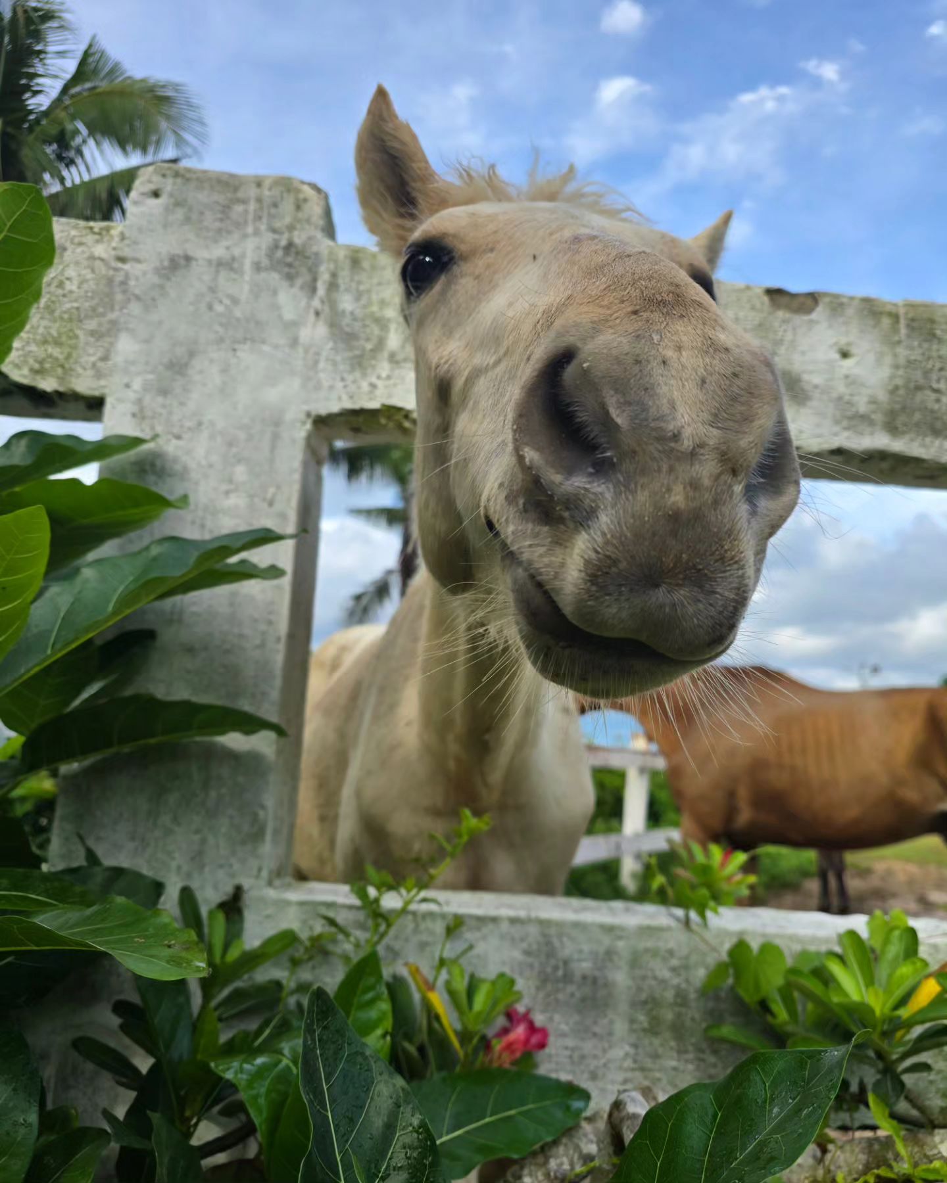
distance from camera to the concrete fence post at (236, 474) (centimeters)	100.8
depth of the green leaf at (131, 727) (centimeters)	86.6
the point at (901, 396) camera range (centimeters)	109.6
the point at (321, 234)-the point at (678, 610) closer to camera	point at (678, 610)
depth reading for the point at (944, 461) (centimeters)	108.0
straight-line distance the concrete fence post at (236, 474) to the green leaf at (131, 727) (centimeters)	26.4
